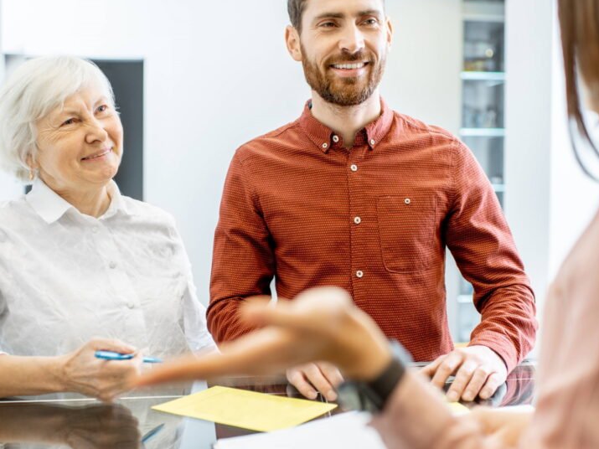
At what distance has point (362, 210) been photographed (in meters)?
1.92

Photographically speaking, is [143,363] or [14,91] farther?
[14,91]

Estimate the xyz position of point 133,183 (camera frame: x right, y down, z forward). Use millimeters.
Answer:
(-1160, -284, 5557)

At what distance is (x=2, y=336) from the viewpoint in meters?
1.69

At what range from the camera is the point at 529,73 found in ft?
12.1

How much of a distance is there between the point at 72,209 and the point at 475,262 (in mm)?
940

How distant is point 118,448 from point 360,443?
321 mm

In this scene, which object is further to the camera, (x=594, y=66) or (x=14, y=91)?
(x=14, y=91)

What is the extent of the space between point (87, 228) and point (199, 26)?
12.7 ft

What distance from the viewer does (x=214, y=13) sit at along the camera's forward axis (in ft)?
17.9

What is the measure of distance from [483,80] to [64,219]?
15.2 ft

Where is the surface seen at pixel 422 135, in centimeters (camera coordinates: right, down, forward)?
(31, -23, 202)

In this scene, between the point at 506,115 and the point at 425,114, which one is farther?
the point at 425,114

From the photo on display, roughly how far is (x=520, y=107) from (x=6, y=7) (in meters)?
3.43

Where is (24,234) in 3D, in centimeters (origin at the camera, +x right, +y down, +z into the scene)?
(-60, 2, 174)

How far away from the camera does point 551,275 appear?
3.58m

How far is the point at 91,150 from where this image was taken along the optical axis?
1.83 m

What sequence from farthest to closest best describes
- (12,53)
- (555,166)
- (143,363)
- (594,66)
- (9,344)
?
1. (12,53)
2. (555,166)
3. (9,344)
4. (143,363)
5. (594,66)

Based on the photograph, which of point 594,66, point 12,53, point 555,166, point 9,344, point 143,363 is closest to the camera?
point 594,66

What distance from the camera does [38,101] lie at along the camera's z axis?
1.82m

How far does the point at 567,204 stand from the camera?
3536 mm

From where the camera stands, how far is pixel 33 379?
4.32 feet

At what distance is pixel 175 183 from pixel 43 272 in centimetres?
376
